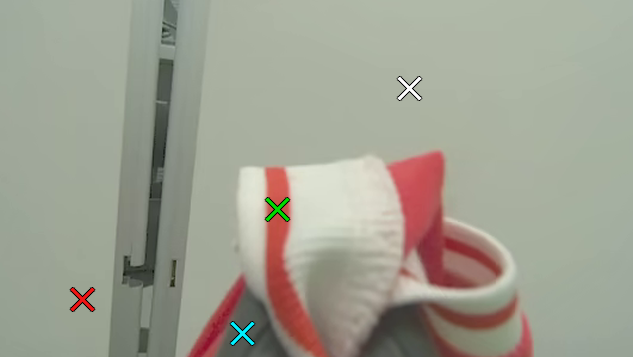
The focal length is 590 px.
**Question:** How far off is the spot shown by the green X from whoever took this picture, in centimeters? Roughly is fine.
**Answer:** 8 centimeters.

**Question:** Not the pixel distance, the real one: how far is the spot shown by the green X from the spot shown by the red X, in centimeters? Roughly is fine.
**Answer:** 68 centimeters.

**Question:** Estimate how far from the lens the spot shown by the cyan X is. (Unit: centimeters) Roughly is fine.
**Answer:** 8 centimeters.

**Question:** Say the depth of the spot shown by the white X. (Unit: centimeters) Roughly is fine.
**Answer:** 76 centimeters.

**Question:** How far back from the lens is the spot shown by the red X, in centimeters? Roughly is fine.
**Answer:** 69 centimeters.

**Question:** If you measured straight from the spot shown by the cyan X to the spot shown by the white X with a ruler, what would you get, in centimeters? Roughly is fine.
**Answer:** 71 centimeters.

